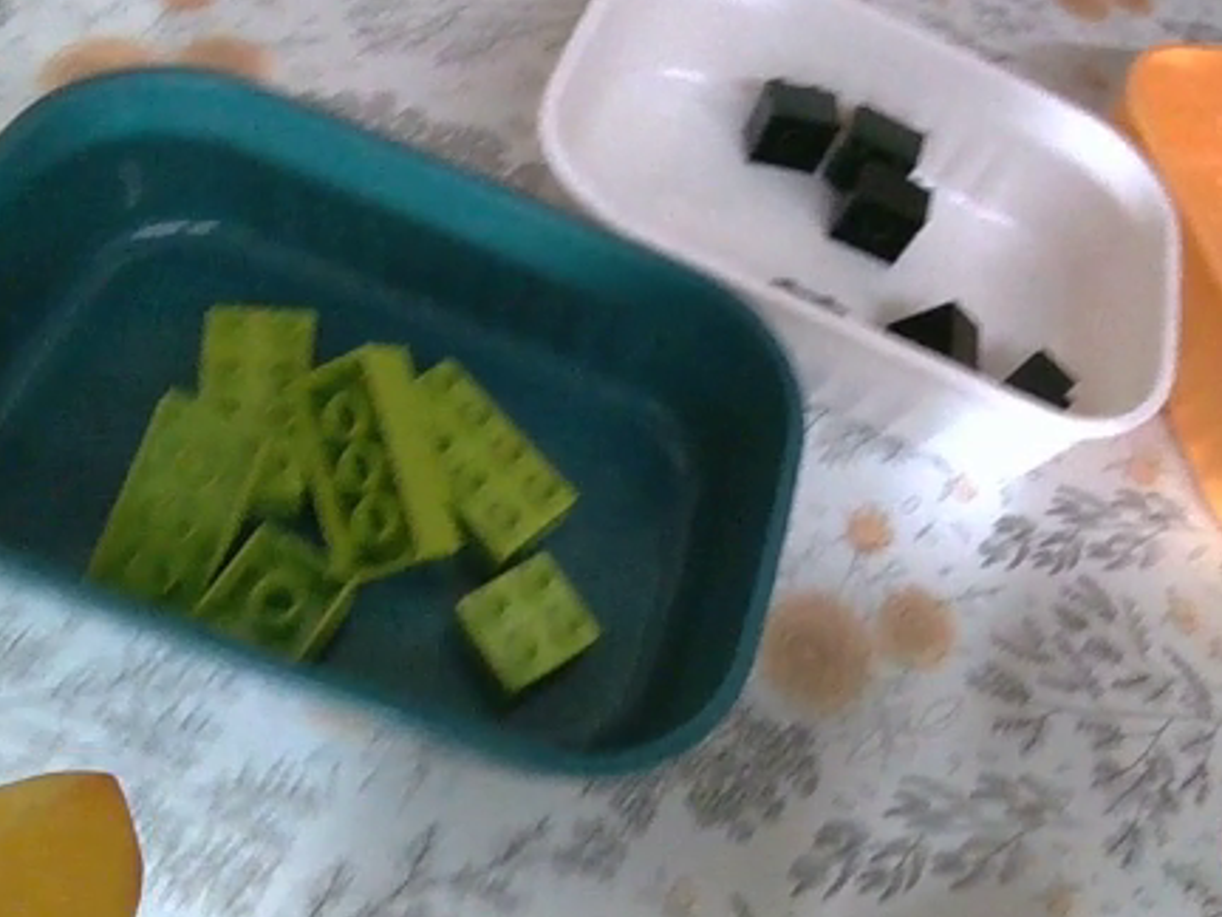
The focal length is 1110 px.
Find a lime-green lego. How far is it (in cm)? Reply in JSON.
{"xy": [510, 491], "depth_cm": 34.4}
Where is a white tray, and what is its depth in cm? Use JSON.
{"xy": [1050, 236], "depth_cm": 48.6}
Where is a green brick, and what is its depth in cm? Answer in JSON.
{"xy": [193, 471], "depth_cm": 30.4}
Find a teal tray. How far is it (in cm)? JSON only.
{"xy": [1, 363], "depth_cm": 32.6}
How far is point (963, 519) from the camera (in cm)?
41.8
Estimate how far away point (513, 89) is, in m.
0.456
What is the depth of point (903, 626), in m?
0.388
